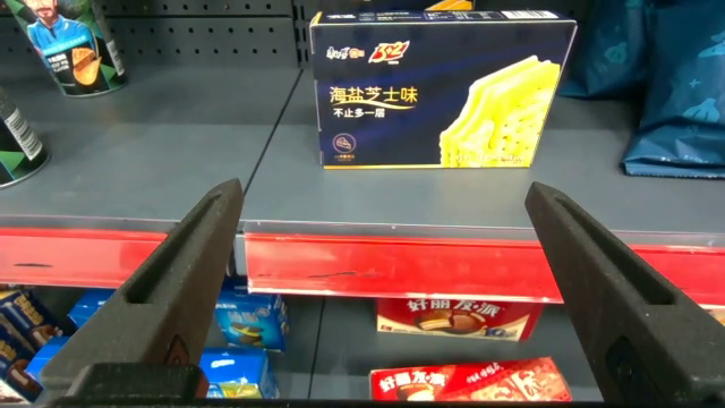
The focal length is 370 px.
pixel of the red price strip: <397, 266>
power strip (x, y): Not in frame.
